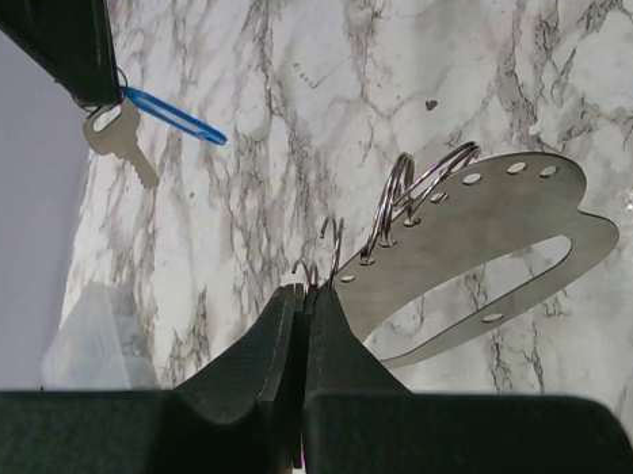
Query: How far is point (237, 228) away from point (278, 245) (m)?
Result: 0.060 m.
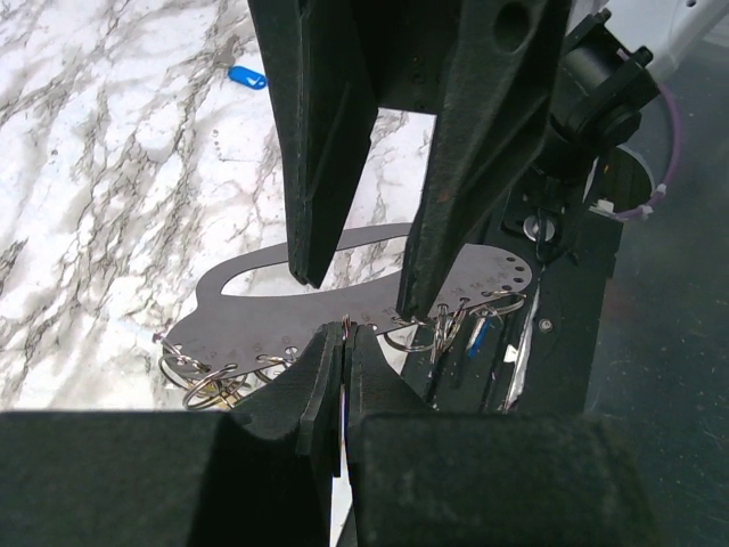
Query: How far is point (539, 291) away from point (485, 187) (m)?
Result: 0.305 m.
